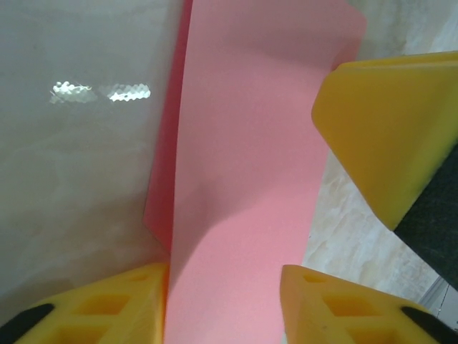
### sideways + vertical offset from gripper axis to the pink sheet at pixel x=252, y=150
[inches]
0.4 in to the right and 1.2 in up

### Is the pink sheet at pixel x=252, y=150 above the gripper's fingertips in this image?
yes

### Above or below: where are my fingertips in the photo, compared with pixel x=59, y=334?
above

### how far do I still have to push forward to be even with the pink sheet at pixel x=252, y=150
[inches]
1.4 in

